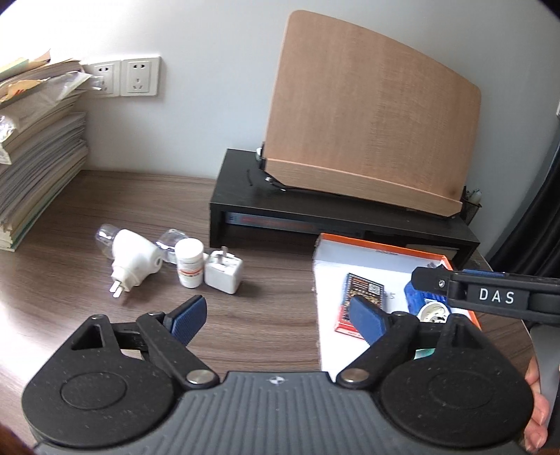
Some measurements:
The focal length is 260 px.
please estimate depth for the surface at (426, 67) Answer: 31.2 centimetres
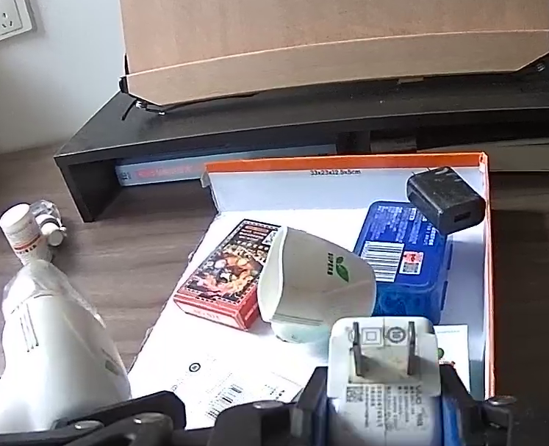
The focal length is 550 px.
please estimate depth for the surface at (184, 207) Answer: 50.5 centimetres
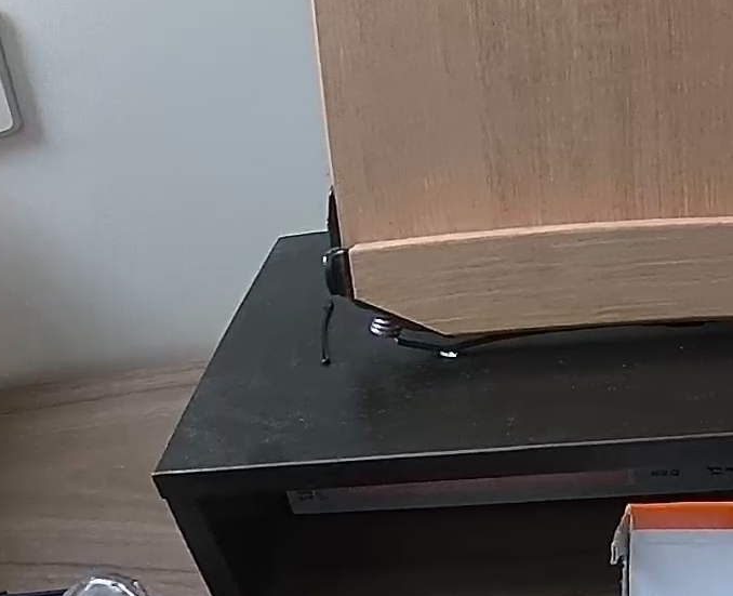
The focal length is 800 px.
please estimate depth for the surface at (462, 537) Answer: 30.9 centimetres
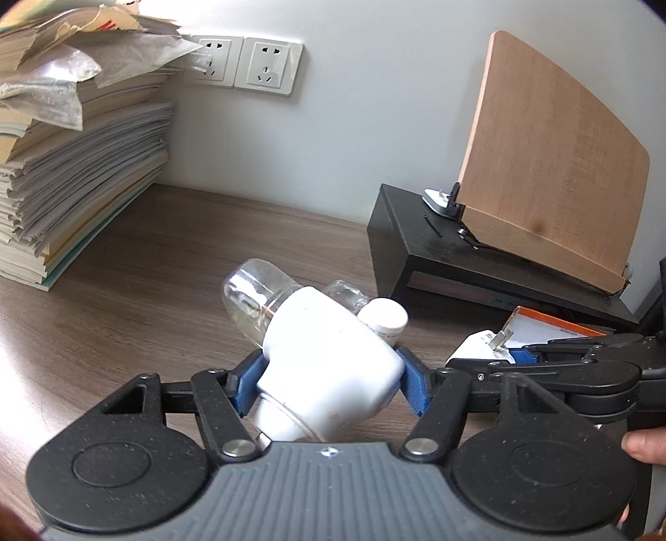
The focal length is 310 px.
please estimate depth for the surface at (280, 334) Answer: 12.0 centimetres
